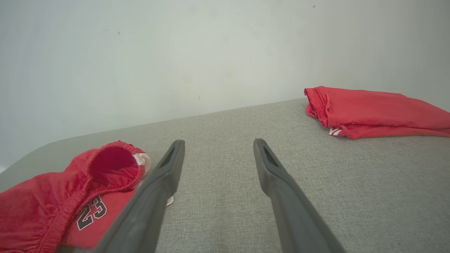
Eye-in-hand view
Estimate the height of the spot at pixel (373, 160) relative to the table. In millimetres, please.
approx. 0 millimeters

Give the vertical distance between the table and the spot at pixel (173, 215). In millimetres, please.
approx. 0 millimeters

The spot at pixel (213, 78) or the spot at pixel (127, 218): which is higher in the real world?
the spot at pixel (127, 218)

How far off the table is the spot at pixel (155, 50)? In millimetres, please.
approx. 139 millimeters

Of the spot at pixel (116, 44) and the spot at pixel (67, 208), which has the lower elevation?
the spot at pixel (67, 208)

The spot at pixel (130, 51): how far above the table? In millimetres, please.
approx. 148 millimeters

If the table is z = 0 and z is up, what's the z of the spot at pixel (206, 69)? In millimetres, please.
approx. 57 millimeters

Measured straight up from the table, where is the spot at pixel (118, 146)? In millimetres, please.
approx. 74 millimeters

